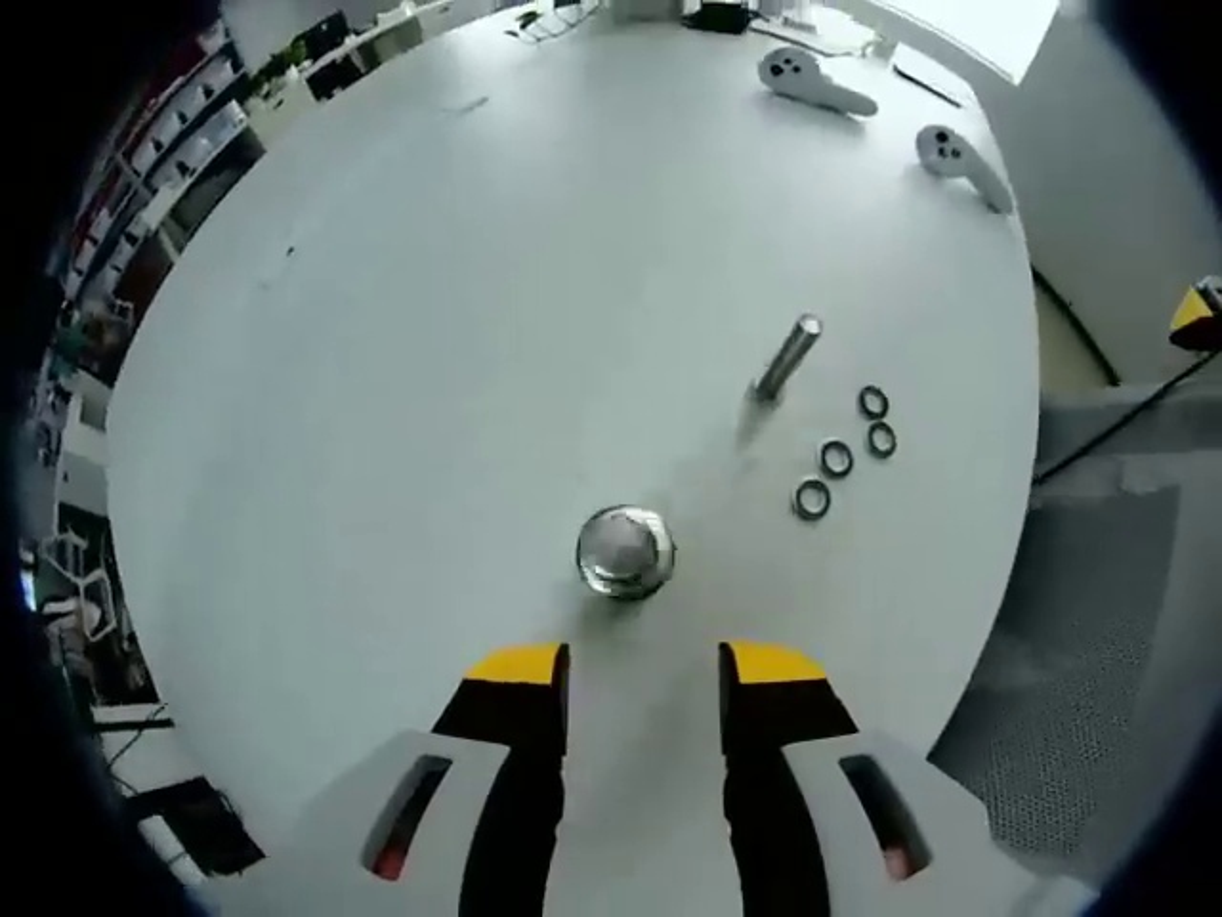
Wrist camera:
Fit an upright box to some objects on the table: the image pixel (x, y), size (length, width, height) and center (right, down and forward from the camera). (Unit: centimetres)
- silver metal bolt: [806, 331], [1.0, 0.7, 6.1], [6.8, -3.7, 14.8] cm

